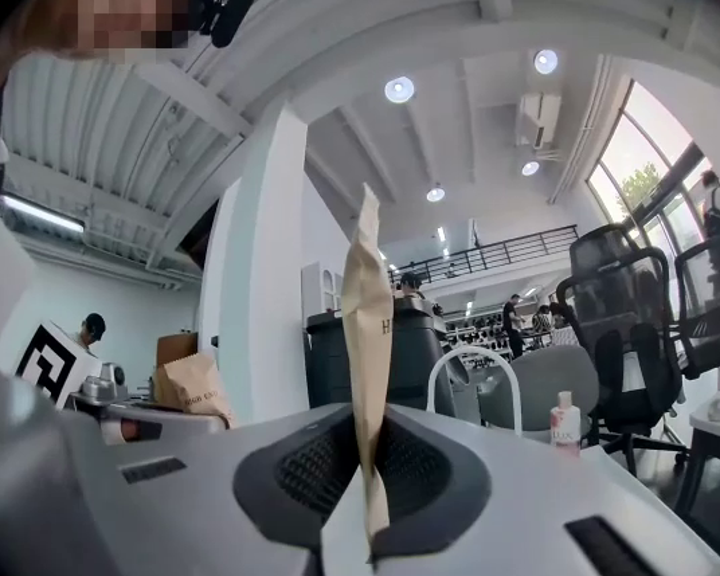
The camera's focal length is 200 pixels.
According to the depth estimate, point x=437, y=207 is 588 centimeters from the camera.
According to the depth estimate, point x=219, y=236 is 150 centimeters from the camera.
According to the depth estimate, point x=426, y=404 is 59 centimeters from the camera.
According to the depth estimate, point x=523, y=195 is 481 centimeters from the camera.
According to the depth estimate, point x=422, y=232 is 626 centimeters from the camera.
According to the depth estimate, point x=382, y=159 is 492 centimeters from the camera.
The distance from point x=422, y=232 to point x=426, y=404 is 633 centimeters.
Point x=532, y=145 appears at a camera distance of 340 centimeters.
